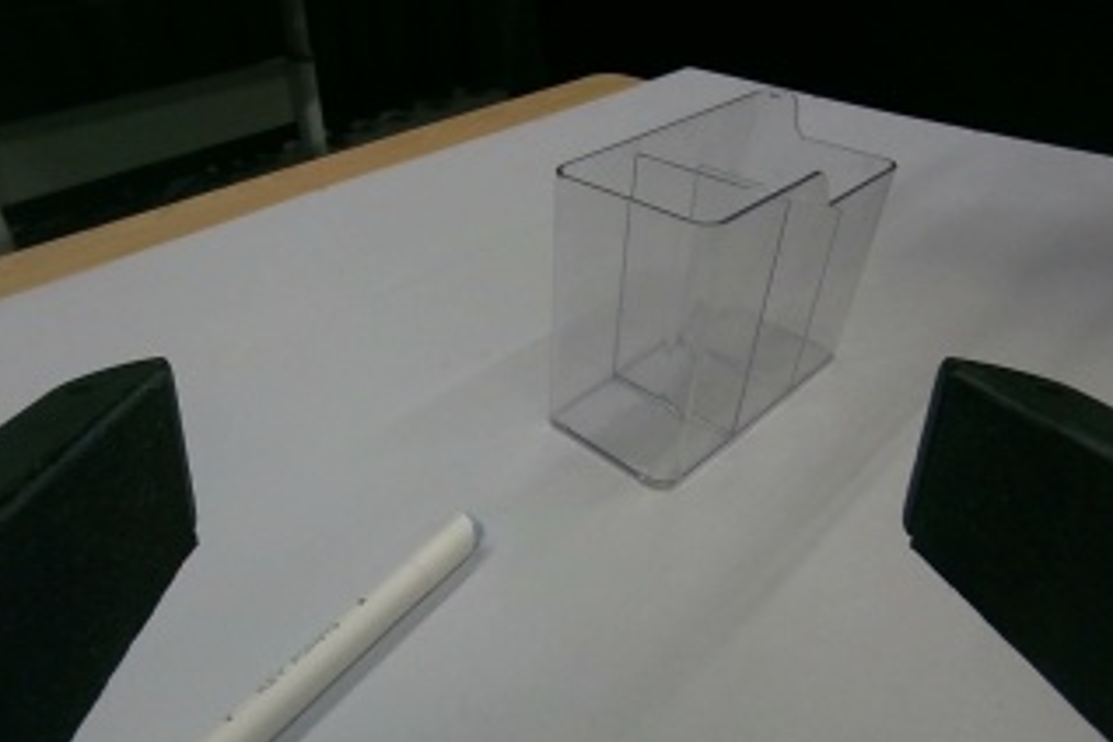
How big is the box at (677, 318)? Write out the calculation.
Real size ≈ 16.2 cm
Endpoints: (626, 471), (753, 92)
Apparent size = sqrt((753 - 626)^2 + (471 - 92)^2) = 400 px
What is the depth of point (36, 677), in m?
0.065
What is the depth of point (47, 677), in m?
0.066
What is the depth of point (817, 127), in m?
0.582
